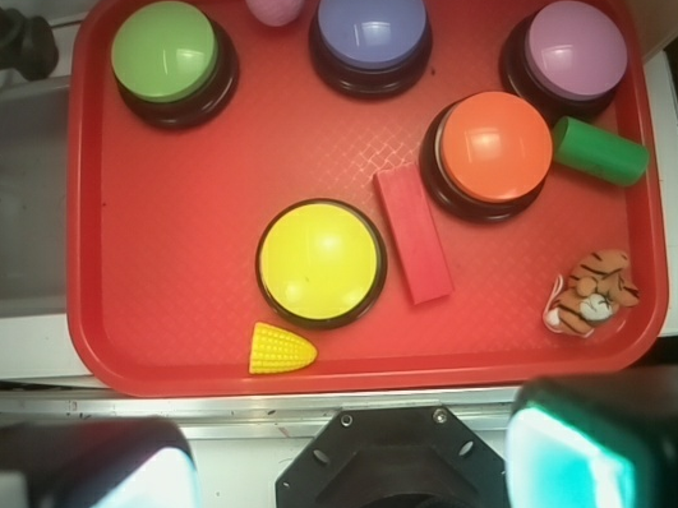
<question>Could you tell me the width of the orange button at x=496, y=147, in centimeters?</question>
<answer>7.5 cm.</answer>
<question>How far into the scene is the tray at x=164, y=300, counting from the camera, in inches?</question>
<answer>11.3 in.</answer>
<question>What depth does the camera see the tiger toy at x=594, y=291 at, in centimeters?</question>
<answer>26.7 cm.</answer>
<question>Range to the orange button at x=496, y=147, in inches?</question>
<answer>10.3 in.</answer>
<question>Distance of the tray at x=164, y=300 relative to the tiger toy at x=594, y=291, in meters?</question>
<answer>0.288 m.</answer>
